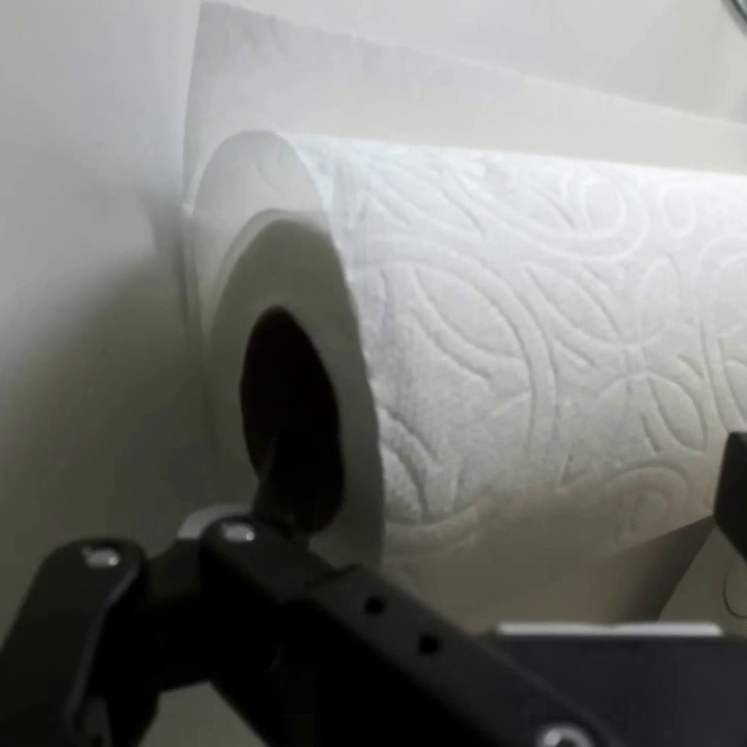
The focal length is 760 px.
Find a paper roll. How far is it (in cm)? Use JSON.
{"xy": [568, 314], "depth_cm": 15.1}
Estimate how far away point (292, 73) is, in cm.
20.6
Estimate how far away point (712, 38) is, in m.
0.344
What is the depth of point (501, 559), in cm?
14.8
